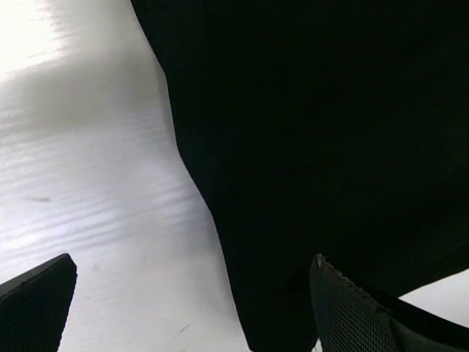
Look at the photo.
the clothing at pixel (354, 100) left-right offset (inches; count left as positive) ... -3.4
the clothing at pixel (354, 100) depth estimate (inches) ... 8.8
